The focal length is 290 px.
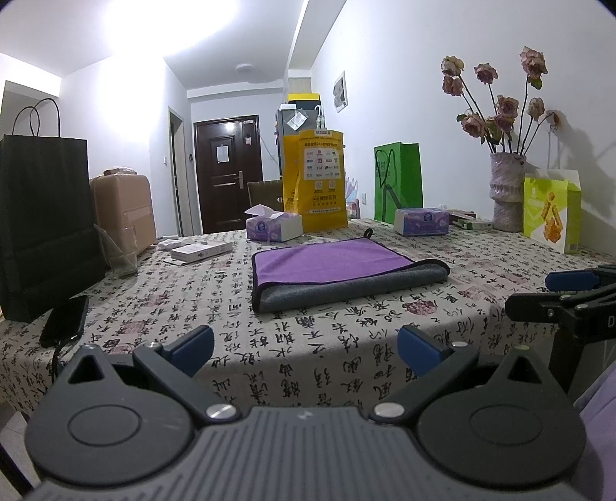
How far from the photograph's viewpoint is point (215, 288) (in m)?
0.46

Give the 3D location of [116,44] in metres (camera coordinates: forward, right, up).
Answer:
(2.005, -2.130, 2.381)

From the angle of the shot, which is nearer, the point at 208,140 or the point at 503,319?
the point at 503,319

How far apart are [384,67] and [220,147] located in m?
3.81

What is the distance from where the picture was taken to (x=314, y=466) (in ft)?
0.14

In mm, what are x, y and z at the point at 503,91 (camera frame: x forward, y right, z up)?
(708, 693, 581)

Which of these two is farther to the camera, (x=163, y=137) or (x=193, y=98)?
(x=193, y=98)

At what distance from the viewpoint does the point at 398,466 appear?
40mm

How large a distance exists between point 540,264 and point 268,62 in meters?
4.34

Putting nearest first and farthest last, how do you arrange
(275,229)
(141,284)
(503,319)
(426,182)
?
(503,319)
(141,284)
(275,229)
(426,182)

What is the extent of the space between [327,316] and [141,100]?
130.57 inches

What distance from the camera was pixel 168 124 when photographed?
3.26m

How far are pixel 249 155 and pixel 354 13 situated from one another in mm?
3356

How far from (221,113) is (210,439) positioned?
5.41m

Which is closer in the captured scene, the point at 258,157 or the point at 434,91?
the point at 434,91

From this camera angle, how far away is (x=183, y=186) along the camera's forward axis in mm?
4176

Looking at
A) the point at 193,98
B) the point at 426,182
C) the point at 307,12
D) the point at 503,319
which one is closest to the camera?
the point at 503,319

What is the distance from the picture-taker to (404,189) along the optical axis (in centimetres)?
86.3

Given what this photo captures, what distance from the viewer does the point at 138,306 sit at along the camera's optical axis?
0.39 m

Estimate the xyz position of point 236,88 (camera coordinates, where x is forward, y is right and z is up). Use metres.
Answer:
(4.314, -1.225, 2.937)

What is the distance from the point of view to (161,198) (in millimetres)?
3043

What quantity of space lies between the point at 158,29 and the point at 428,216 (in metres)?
3.30

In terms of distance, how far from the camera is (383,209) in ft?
3.20
